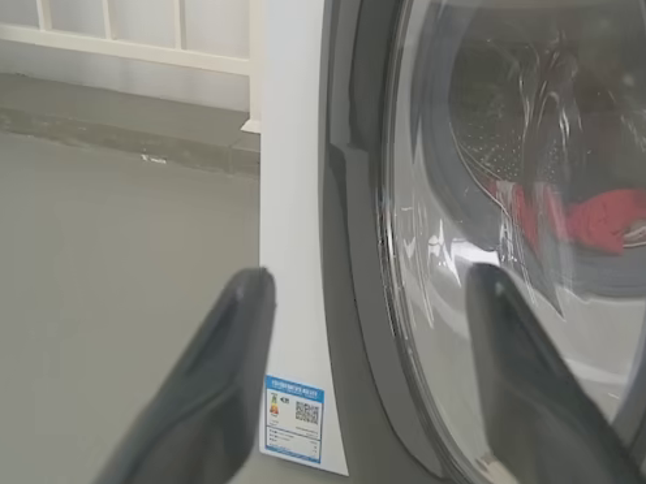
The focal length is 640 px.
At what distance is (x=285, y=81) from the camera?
20.46 inches

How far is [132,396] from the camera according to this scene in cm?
82.5

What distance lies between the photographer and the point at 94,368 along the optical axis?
2.850 ft

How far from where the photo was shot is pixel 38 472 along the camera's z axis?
28.66 inches

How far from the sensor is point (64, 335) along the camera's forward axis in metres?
0.932

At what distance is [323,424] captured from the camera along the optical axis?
2.265ft

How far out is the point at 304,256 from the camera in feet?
1.930

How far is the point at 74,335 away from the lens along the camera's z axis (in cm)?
93.2
